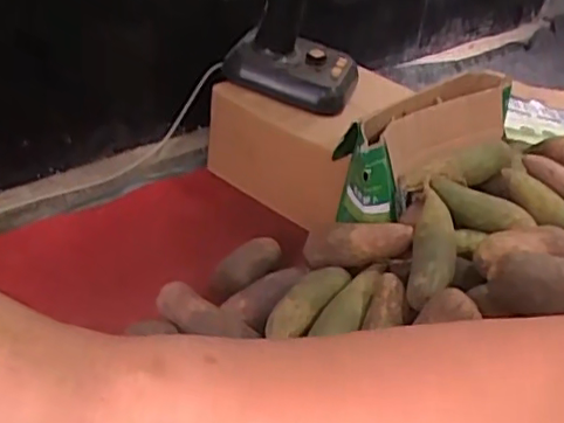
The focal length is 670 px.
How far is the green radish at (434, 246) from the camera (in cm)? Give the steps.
Edge pixels: (428, 183), (413, 308)
Physical size ≈ 17.0 cm
Size in the image = √((428 − 413)² + (308 − 183)²) = 126 px
Distance from the camera = focal length × physical size / size in the image = 670 × 17.0 / 126 = 90.4 cm
